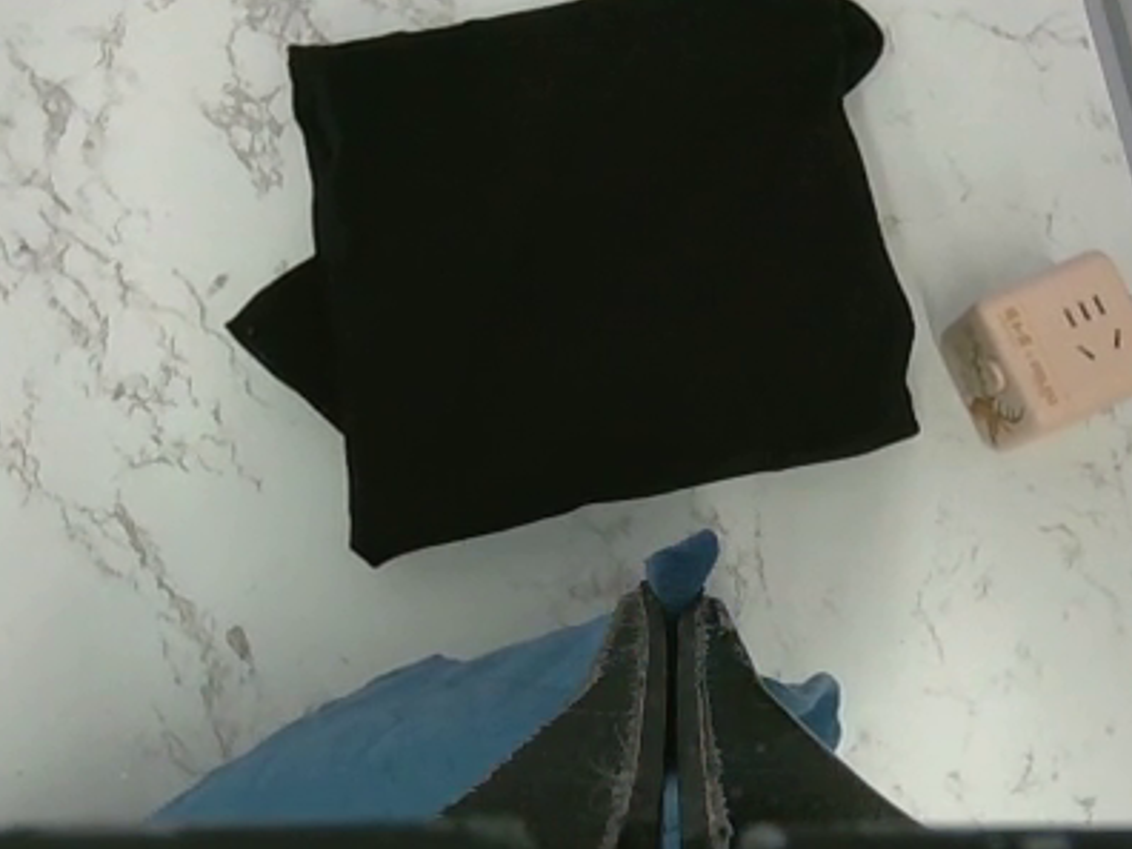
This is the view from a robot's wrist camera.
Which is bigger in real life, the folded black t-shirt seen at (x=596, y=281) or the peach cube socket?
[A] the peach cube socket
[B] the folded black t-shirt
[B]
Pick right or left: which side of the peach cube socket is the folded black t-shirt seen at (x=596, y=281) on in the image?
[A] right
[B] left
[B]
